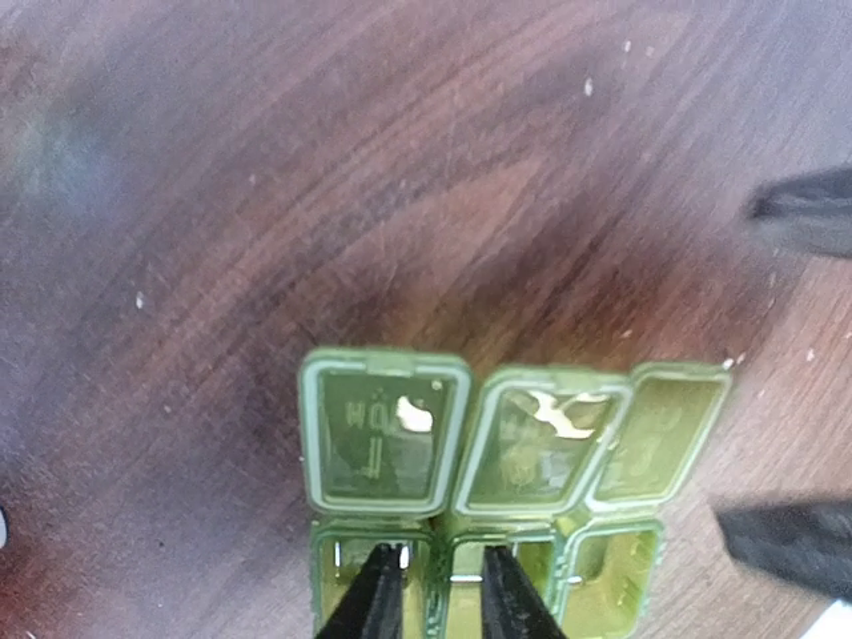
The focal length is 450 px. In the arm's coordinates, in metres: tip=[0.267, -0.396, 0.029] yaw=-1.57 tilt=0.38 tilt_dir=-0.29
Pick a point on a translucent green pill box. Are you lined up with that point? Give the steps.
Translucent green pill box: pixel (554, 466)
Spot straight below the gripper: (442, 565)
Error right in the image ≈ 0.021 m
Error up in the image ≈ 0.027 m
Image right, in the arm's axes = (cos(yaw), sin(yaw)) = (cos(-1.57), sin(-1.57)) = (0.001, -1.000)
Image up, in the arm's axes = (-sin(yaw), cos(yaw)) = (1.000, 0.001)
Move = error right × image right + error up × image up = 0.021 × (0.001, -1.000) + 0.027 × (1.000, 0.001) = (0.027, -0.021) m
Target = tip + move = (0.267, -0.396) + (0.027, -0.021) = (0.294, -0.417) m
Distance to move = √(0.027² + (-0.021)²) = 0.034 m
Lined up (within 0.02 m)? 0.034 ≥ 0.02, so no
